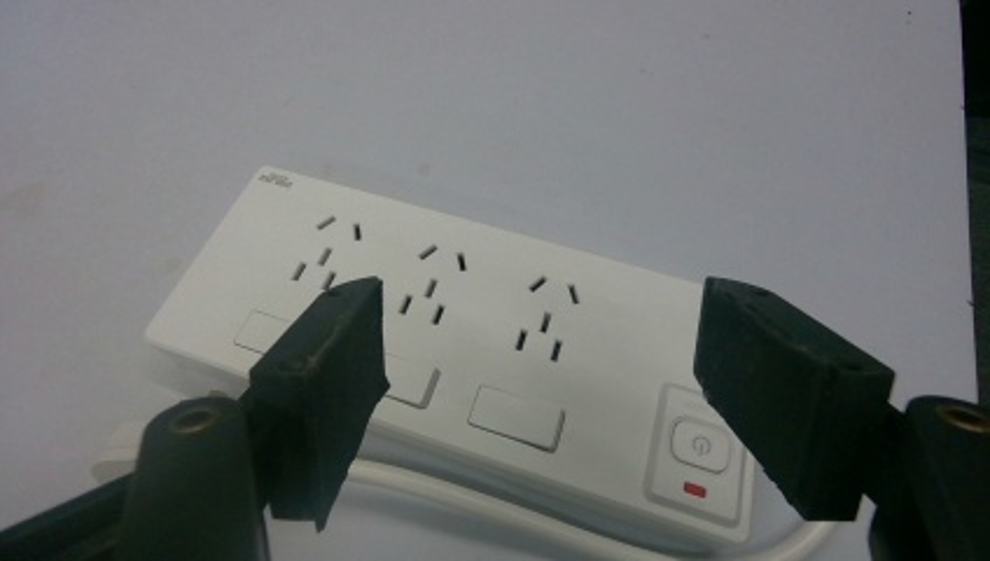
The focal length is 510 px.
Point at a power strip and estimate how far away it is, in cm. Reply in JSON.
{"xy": [545, 391], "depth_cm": 17.0}
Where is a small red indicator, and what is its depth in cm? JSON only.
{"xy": [692, 487], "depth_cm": 15.4}
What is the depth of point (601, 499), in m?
0.15
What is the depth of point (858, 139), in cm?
25.7
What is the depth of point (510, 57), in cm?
28.8
